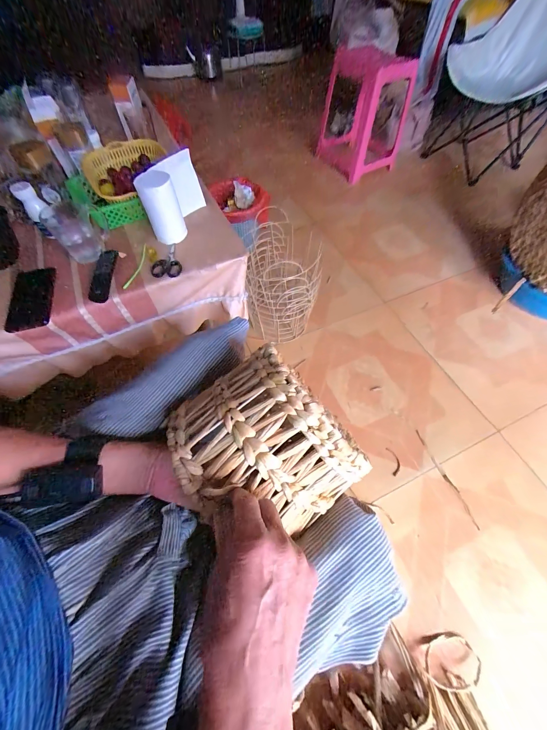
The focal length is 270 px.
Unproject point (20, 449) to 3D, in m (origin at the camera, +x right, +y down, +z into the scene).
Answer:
(-0.284, 0.094, 0.303)

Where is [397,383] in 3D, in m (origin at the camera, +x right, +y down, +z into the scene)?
(0.422, 0.064, 0.916)

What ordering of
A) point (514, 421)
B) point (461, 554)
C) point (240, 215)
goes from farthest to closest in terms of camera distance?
point (240, 215)
point (514, 421)
point (461, 554)

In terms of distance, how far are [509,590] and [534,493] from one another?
26.4 cm

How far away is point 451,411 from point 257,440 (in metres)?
0.842

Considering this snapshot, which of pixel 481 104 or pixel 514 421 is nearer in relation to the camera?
pixel 514 421

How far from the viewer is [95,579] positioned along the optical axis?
262mm

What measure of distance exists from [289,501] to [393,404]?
2.274 feet

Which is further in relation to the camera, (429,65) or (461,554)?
(429,65)

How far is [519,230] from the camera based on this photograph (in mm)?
956

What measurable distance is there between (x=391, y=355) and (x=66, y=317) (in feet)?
3.070

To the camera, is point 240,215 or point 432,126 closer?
point 240,215

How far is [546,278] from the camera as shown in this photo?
2.992ft

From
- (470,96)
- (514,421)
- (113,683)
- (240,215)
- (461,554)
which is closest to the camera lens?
(113,683)

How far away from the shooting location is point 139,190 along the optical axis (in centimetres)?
53.7

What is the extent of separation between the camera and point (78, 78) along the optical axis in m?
0.825

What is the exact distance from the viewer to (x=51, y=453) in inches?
12.28

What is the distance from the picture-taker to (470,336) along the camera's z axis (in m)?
1.002

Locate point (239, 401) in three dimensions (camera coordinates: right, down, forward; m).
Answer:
(-0.040, 0.044, 0.320)

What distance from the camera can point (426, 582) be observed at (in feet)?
2.164

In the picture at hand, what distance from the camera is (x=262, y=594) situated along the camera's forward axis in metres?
0.196

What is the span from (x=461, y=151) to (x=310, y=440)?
80.01 inches

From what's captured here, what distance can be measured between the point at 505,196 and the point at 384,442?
5.517 feet
